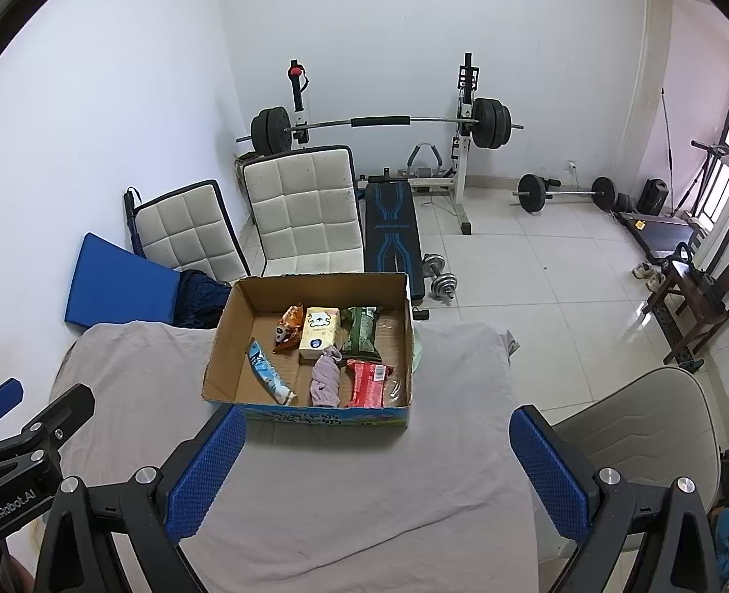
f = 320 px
As the crow flies, the surface at (316, 128) to the surface at (186, 369) is 179.9 cm.
From the look of it, the surface at (316, 128) is 187.8 cm from the camera.
In camera coordinates, the surface at (482, 506) has a depth of 39.1 cm.
The surface at (532, 547) lies at a distance from the surface at (482, 506) of about 12.0 cm.
The distance from the surface at (430, 499) to the surface at (423, 98) is 211.5 cm.
